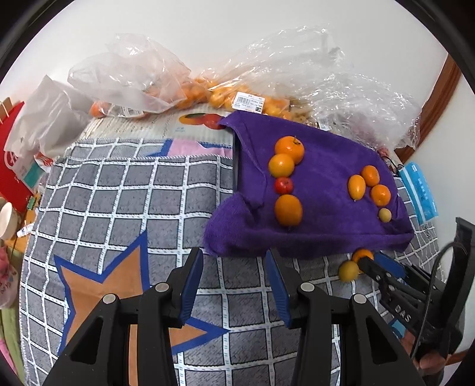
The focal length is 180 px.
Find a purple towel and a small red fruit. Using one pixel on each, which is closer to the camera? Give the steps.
Purple towel: pixel (243, 227), depth ≈ 15.8 cm
Small red fruit: pixel (284, 185), depth ≈ 21.5 cm
Comparison: 15.8 < 21.5
Closer to the camera: purple towel
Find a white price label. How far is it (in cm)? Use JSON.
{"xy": [246, 102], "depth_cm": 29.8}
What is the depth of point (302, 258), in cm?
18.9
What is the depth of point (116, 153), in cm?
21.6
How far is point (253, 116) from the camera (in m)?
0.263
